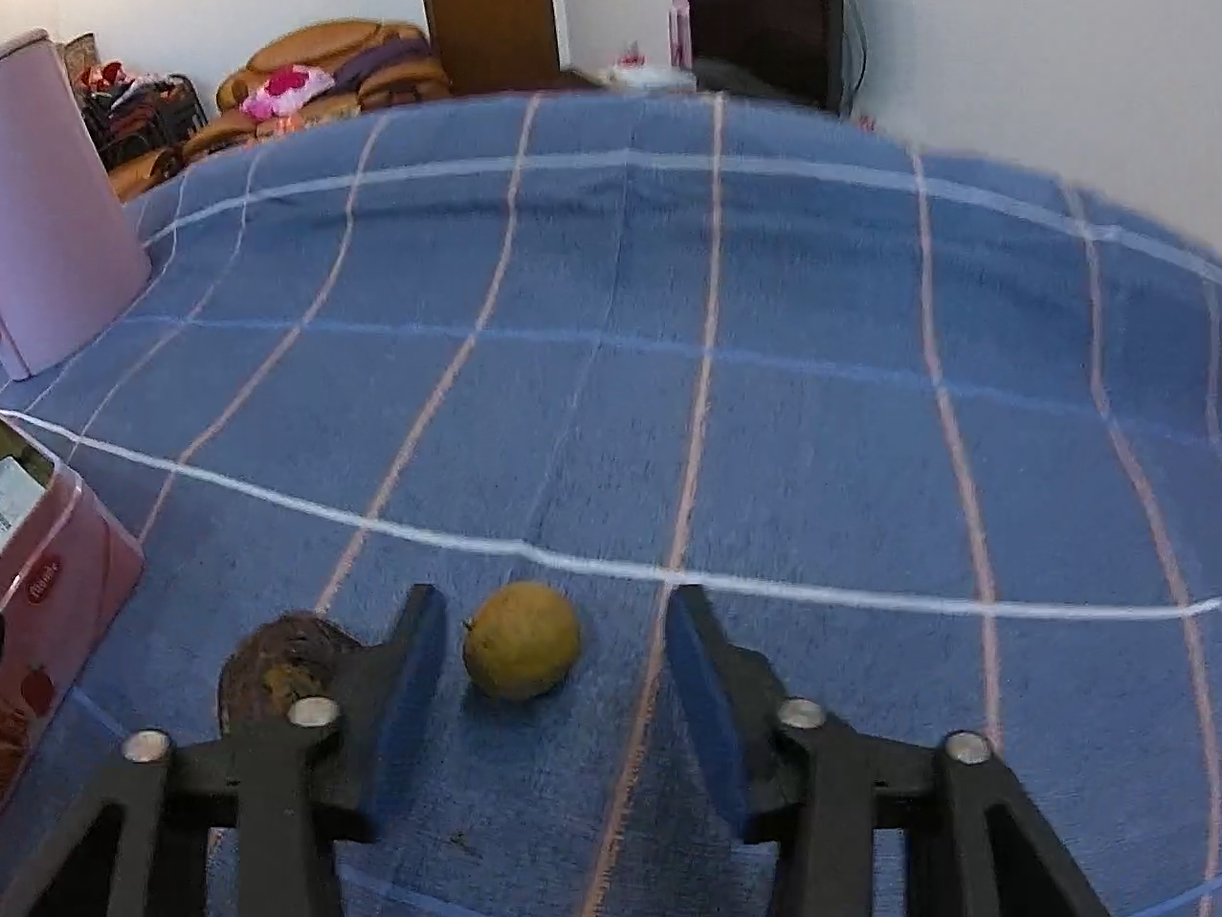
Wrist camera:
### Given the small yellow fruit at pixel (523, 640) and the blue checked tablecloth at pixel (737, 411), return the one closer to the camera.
small yellow fruit

